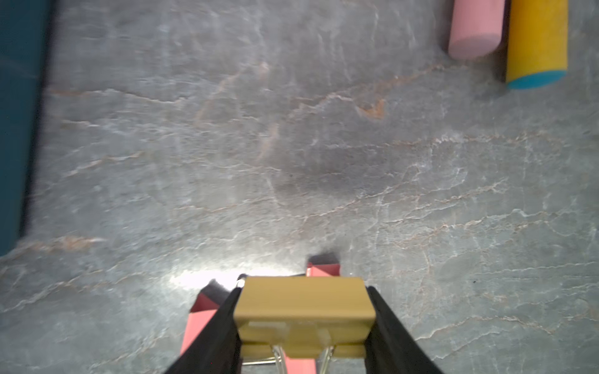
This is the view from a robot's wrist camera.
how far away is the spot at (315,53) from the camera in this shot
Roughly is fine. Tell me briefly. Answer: Its depth is about 0.14m.
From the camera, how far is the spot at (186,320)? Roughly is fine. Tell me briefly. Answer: Looks like 0.17m.
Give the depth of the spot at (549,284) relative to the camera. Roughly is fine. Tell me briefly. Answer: Roughly 0.17m.
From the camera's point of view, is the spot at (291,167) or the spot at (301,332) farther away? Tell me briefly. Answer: The spot at (291,167), it's more distant.
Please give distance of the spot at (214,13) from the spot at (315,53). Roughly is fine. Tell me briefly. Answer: About 0.07m.
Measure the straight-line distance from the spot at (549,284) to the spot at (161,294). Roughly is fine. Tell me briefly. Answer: Roughly 0.31m.
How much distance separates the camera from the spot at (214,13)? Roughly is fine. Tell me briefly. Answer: Maybe 0.14m.
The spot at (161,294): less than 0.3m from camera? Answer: yep
